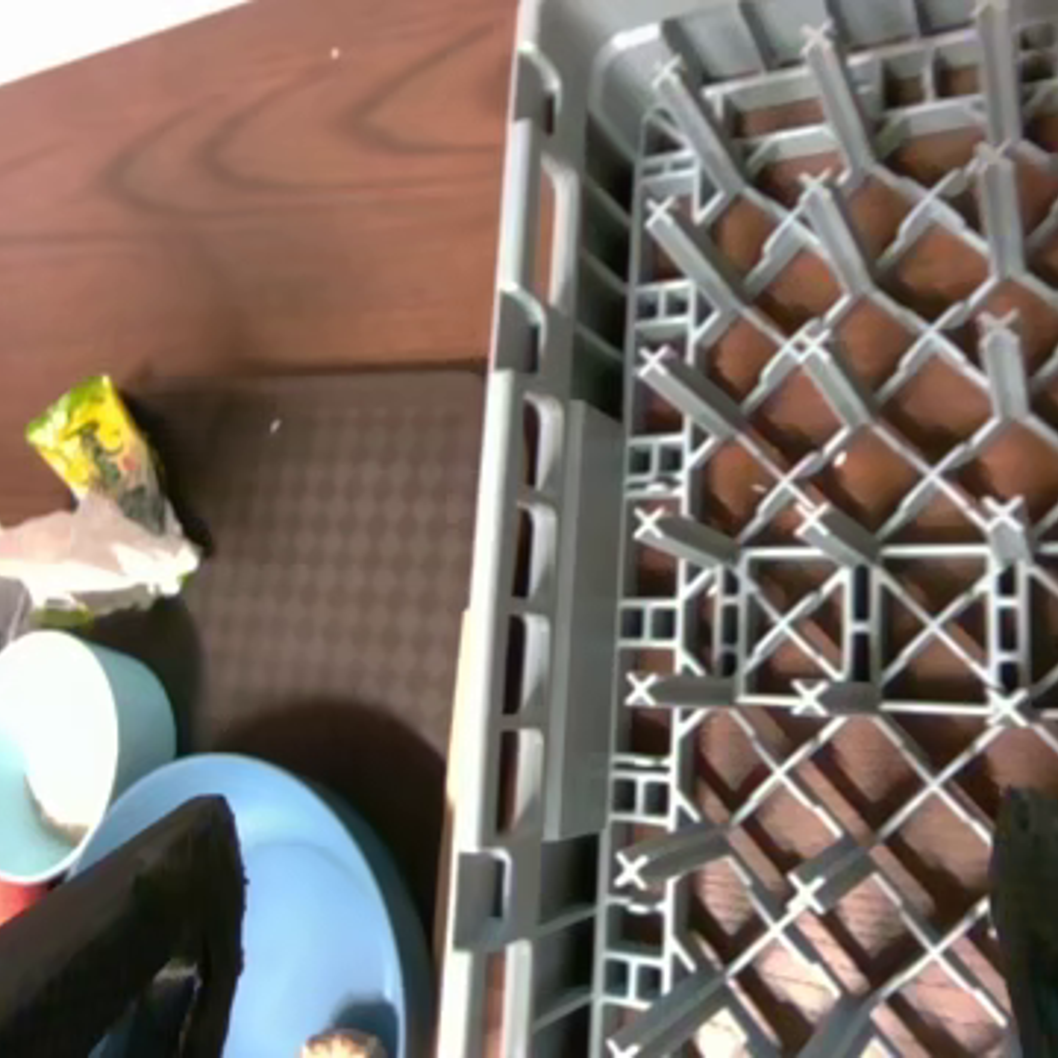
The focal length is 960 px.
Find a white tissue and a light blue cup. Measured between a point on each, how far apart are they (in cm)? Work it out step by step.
White tissue: at (89, 559), depth ≈ 47.3 cm
Light blue cup: at (69, 706), depth ≈ 49.7 cm
Offset in the image plane ≈ 8.2 cm
Depth offset = 49.7 - 47.3 = 2.4 cm
Distance = √(offset in the image plane² + depth offset²) = √(8.2² + 2.4²) = 8.5 cm
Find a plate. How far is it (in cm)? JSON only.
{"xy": [330, 924], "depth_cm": 42.4}
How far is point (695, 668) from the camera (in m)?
0.366
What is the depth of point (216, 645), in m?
0.487
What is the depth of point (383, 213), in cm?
49.6
